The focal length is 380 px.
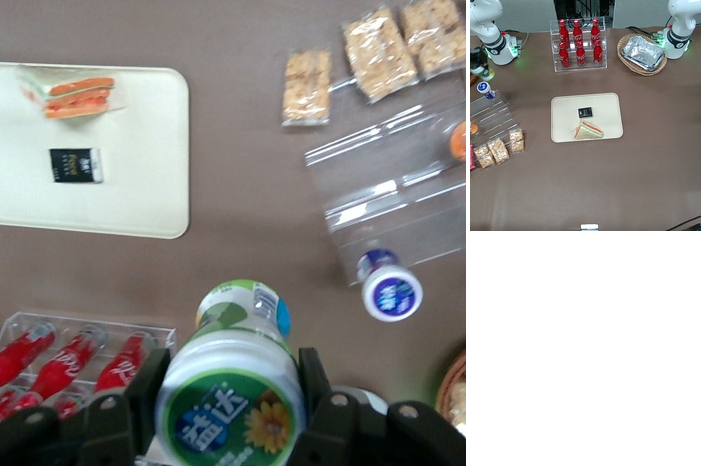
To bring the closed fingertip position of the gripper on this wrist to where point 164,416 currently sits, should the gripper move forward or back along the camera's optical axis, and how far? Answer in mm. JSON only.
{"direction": "back", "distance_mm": 29}

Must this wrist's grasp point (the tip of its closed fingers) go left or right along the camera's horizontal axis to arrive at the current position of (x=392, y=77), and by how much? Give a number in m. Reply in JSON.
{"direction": "right", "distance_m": 0.206}

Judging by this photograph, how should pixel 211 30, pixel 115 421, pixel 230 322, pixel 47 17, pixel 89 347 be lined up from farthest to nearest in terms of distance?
pixel 89 347 > pixel 47 17 > pixel 211 30 > pixel 230 322 > pixel 115 421

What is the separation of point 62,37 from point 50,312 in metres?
0.485

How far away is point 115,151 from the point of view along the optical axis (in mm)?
622

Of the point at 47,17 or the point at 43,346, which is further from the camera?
the point at 43,346

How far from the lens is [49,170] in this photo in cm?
65.3

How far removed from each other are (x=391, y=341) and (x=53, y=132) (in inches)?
26.25

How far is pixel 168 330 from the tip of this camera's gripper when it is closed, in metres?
0.569

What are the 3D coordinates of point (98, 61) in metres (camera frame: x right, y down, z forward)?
(-0.207, -0.265, 0.590)

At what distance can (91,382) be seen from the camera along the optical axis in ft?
2.325

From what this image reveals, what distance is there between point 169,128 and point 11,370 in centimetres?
46.6

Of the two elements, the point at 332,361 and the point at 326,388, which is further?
the point at 332,361

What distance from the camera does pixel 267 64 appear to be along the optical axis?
544mm

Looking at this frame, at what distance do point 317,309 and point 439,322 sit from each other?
20.4 cm

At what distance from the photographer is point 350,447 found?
7.9cm

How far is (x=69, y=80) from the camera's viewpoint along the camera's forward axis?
0.537 meters

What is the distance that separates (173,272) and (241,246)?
0.434 ft

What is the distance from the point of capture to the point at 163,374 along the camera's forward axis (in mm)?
138

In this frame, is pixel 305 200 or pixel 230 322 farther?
pixel 305 200

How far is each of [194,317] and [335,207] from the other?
0.317 meters

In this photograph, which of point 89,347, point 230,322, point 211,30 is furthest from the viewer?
point 89,347

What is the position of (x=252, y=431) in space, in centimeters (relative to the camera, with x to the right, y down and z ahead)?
(0.7, 6.7, 12.6)

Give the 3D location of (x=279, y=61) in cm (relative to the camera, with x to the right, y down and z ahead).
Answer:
(6.9, -25.0, 54.0)

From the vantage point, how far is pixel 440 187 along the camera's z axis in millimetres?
543

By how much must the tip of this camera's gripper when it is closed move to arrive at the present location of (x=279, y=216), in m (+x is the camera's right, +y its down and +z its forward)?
(0.073, -0.080, 0.448)

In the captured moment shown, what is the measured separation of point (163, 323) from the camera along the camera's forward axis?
698 millimetres
